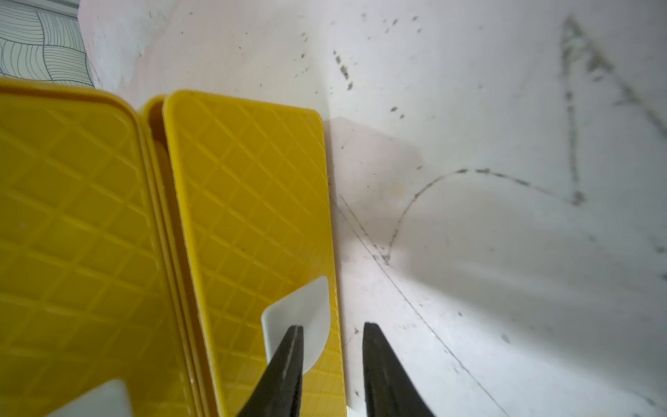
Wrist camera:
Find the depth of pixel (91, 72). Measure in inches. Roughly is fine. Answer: 18 inches
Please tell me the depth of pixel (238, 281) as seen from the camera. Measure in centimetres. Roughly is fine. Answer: 9 centimetres
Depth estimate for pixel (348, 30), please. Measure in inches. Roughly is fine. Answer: 4 inches
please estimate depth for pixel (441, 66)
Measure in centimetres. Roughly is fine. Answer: 9 centimetres
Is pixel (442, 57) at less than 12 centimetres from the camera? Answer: yep
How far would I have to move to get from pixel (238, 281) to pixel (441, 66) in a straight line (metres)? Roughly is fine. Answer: 0.11 metres
